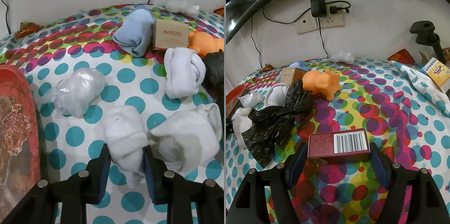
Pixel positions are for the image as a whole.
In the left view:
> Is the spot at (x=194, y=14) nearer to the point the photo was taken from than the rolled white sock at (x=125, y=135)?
no
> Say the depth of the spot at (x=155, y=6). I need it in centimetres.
Its depth is about 24.4 cm.
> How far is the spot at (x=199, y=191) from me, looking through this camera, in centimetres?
That's 5.5 cm.
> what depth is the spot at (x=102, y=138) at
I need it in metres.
That's 0.151 m.
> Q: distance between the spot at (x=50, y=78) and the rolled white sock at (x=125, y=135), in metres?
Just about 0.157 m.
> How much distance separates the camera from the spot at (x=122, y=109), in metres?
It's 0.121 m away.
